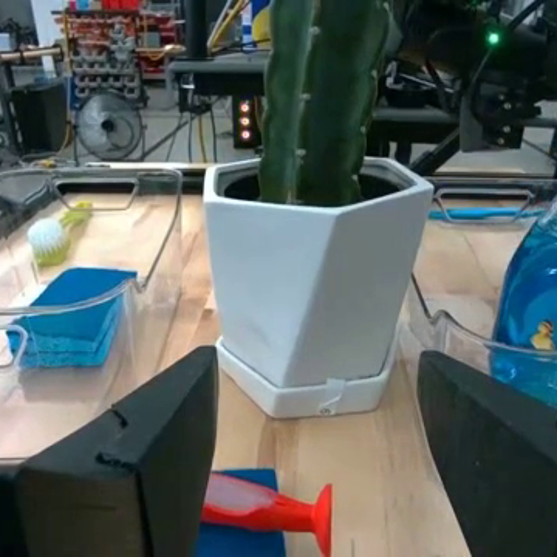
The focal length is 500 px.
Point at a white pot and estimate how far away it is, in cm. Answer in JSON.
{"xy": [313, 263], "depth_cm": 26.9}
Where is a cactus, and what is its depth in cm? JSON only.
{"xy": [327, 31], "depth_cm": 24.0}
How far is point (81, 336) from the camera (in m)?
0.347
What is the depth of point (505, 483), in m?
0.074
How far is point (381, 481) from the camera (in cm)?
28.2
